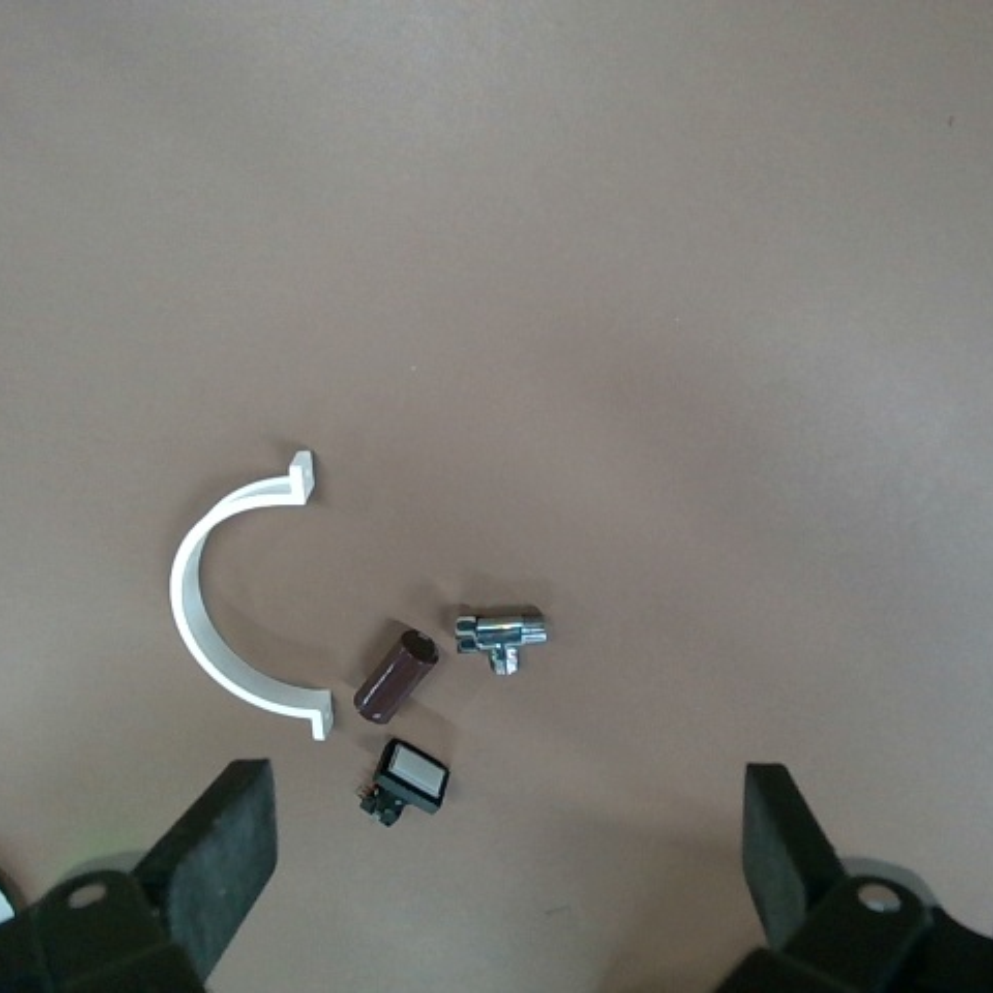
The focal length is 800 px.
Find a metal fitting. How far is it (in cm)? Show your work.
Position in the image: (499, 636)
Opposite edges: (458, 647), (547, 641)
Span in pixels = sqrt((547 - 458)^2 + (647 - 641)^2) = 89 px
Actual span ≈ 5.7 cm
Depth = focal length * actual span / span in pixels = 800 * 5.7 / 89 = 51.2 cm
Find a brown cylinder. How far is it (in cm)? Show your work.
Position in the image: (412, 656)
Opposite edges: (364, 717), (427, 638)
Span in pixels = sqrt((427 - 364)^2 + (717 - 638)^2) = 101 px
Actual span ≈ 6.7 cm
Depth = focal length * actual span / span in pixels = 800 * 6.7 / 101 = 53.1 cm
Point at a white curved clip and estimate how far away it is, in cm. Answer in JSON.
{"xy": [288, 491], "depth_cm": 47.8}
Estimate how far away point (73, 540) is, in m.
0.509
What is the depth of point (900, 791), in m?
0.585
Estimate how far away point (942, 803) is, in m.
0.590
